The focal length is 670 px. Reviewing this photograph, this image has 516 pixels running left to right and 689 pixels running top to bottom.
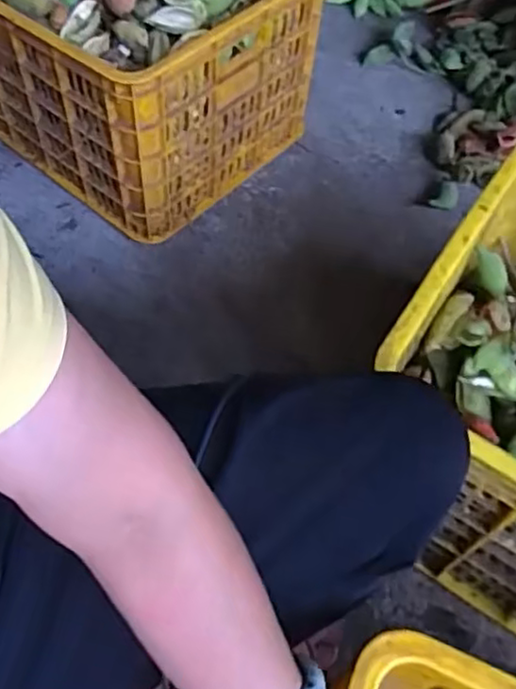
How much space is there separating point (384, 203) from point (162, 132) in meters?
0.422

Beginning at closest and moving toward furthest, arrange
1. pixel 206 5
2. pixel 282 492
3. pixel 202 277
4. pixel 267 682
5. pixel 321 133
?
pixel 267 682 → pixel 282 492 → pixel 206 5 → pixel 202 277 → pixel 321 133

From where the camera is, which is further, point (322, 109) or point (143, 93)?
point (322, 109)

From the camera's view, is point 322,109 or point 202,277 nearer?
point 202,277

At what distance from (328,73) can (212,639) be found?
1251 millimetres

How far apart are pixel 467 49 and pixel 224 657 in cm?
125.8

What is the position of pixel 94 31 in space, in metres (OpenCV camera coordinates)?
(-0.225, -0.431, 0.895)

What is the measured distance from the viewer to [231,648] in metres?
0.344

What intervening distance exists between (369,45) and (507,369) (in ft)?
2.906

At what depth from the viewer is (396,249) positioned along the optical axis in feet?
3.589

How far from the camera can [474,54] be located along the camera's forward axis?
1270 mm

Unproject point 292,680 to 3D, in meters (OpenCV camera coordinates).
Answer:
(0.017, 0.176, 0.366)

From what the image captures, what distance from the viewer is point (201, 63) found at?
2.841 feet

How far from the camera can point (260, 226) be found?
1.105 m

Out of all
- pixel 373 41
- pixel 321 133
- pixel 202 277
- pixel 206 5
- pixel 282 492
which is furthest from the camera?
pixel 373 41

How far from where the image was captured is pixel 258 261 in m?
1.073

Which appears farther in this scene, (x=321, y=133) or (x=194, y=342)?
(x=321, y=133)

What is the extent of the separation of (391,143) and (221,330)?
498mm

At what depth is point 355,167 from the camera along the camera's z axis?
1.185 metres

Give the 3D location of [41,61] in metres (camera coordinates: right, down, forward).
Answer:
(-0.302, -0.394, 0.902)

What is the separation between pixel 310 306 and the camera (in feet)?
3.372

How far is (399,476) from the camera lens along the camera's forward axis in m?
0.437

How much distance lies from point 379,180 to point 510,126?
0.237 meters
